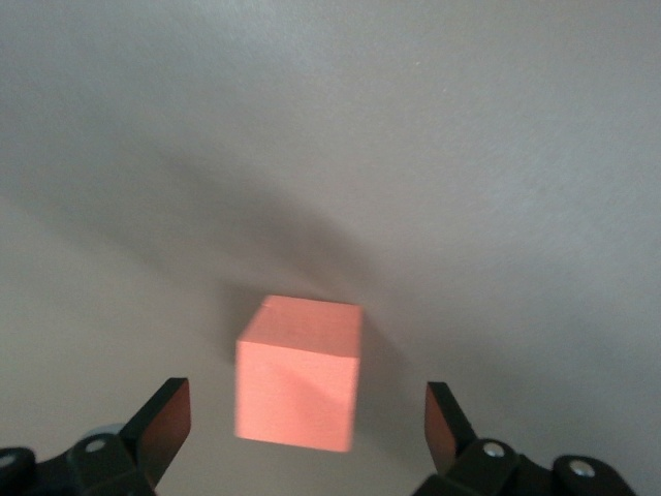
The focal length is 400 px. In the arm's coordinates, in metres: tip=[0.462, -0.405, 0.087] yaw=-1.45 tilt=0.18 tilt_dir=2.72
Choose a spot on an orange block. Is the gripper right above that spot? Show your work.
Orange block: pixel (300, 346)
Going straight down, the gripper lands at: (315, 375)
Gap right in the picture ~ -0.007 m
Gap up in the picture ~ 0.013 m
Picture right, in the arm's axes = (cos(yaw), sin(yaw)) = (cos(-1.45), sin(-1.45)) = (0.121, -0.993)
Picture up, in the arm's axes = (-sin(yaw), cos(yaw)) = (0.993, 0.121)
Move = gap right * picture right + gap up * picture up = -0.007 * (0.121, -0.993) + 0.013 * (0.993, 0.121) = (0.012, 0.009) m
New position = tip + move = (0.462, -0.405) + (0.012, 0.009) = (0.474, -0.396) m
Length of the move = sqrt(0.012**2 + 0.009**2) = 0.015 m
Lined up (within 0.02 m)? 0.015 < 0.02, so yes
